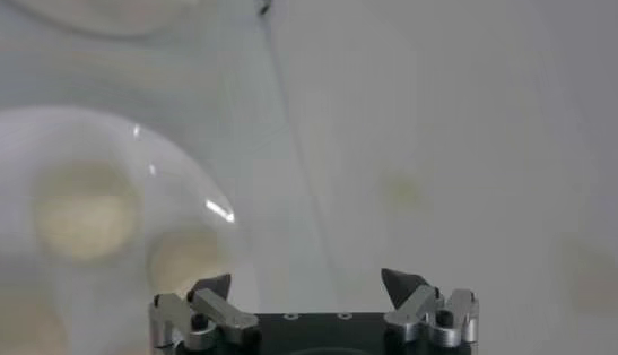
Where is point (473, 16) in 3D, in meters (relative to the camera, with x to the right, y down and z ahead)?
(0.194, -0.189, 0.453)

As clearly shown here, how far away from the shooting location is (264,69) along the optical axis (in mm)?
609

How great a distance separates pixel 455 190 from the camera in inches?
18.36

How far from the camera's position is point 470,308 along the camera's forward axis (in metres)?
0.163

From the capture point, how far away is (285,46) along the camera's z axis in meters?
0.612

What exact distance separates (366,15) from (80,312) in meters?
0.489

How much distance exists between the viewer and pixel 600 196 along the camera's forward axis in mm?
389

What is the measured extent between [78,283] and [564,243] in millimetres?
474

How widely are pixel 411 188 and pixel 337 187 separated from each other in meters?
0.112

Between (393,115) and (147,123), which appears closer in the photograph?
(147,123)

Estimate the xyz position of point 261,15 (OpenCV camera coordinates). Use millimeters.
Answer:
(-83, -280, 651)

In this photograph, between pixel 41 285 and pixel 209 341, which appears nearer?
pixel 209 341

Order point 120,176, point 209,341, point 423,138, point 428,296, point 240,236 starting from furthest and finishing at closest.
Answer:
1. point 423,138
2. point 240,236
3. point 120,176
4. point 428,296
5. point 209,341

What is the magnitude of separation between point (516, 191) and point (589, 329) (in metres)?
0.160

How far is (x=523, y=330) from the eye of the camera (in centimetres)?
42.9

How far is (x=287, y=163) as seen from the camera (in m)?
0.570

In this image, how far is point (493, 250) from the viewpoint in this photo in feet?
1.458

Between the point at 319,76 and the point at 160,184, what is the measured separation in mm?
305

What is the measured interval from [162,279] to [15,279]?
117mm

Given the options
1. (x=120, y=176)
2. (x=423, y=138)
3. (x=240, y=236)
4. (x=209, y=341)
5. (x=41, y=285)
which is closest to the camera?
(x=209, y=341)

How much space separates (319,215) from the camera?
58.2 cm

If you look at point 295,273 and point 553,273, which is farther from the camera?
point 295,273

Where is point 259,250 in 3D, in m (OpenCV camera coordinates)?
(-0.063, 0.091, 0.461)
